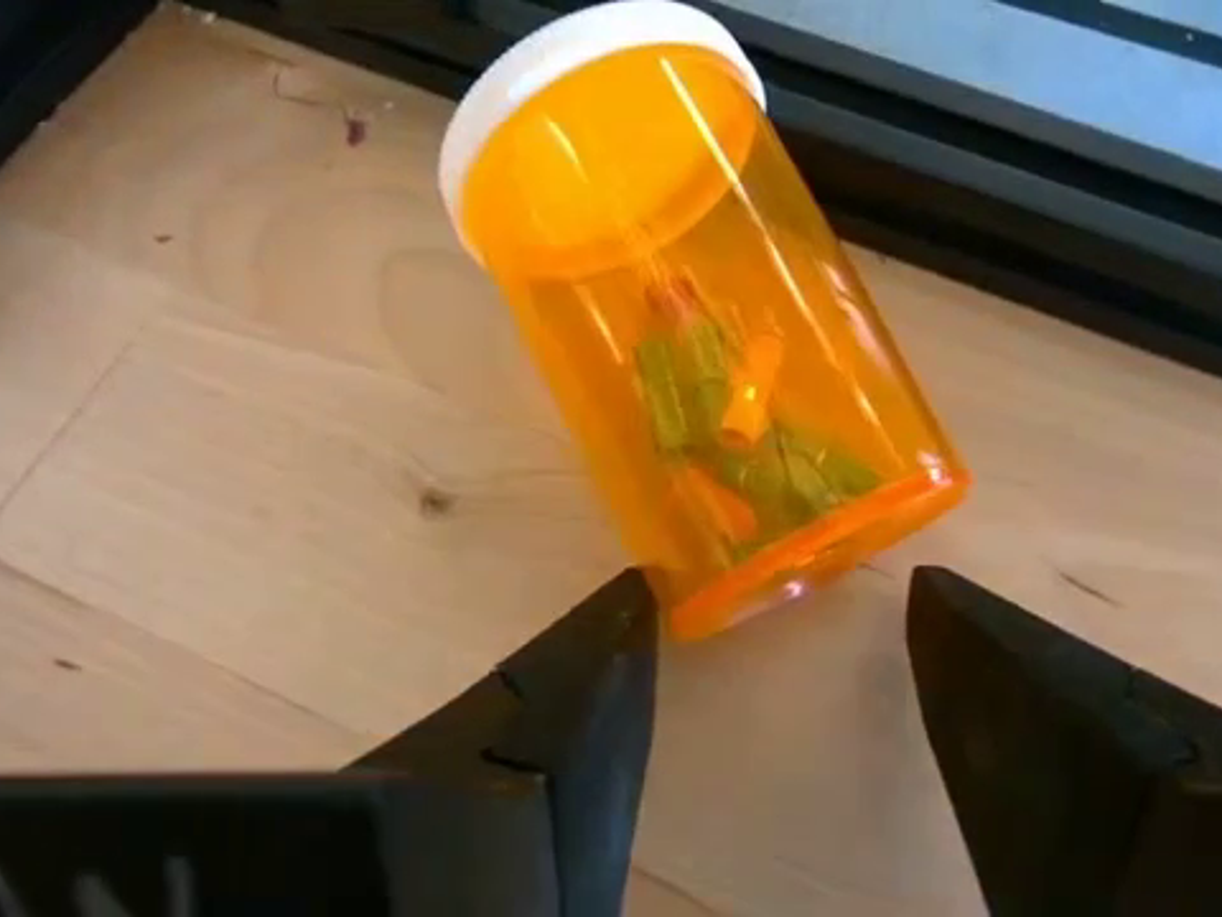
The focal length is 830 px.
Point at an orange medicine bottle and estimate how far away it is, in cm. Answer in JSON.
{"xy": [645, 230], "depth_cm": 10.3}
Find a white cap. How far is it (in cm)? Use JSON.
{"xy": [548, 64], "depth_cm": 9.6}
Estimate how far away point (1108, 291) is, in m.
0.132
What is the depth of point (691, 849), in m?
0.109
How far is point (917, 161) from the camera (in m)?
0.127
